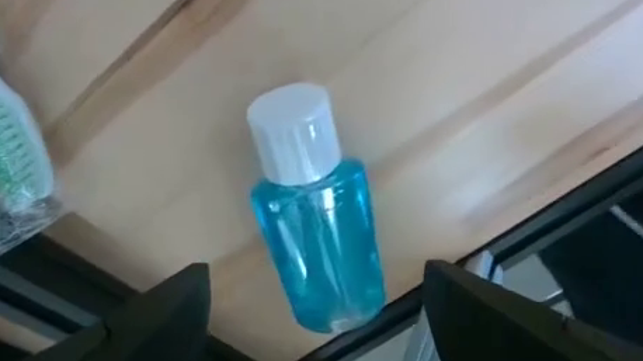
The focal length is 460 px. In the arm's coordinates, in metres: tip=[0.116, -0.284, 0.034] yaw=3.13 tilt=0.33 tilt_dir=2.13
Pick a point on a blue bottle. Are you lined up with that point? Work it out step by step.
Blue bottle: pixel (312, 231)
Going straight down, the gripper lands at: (299, 211)
Offset right in the picture ≈ 0.004 m
Offset up in the picture ≈ -0.007 m
Picture right, in the arm's axes = (cos(yaw), sin(yaw)) = (cos(3.13), sin(3.13)) = (-1.000, 0.012)
Picture up, in the arm's axes = (-sin(yaw), cos(yaw)) = (-0.012, -1.000)
Move = offset right × picture right + offset up × picture up = 0.004 × (-1.000, 0.012) + (-0.007) × (-0.012, -1.000) = (-0.004, 0.007) m
Target = tip + move = (0.116, -0.284) + (-0.004, 0.007) = (0.112, -0.277) m
Distance to move = √((-0.004)² + 0.007²) = 0.008 m
Lined up (within 0.02 m)? 0.008 < 0.02, so yes
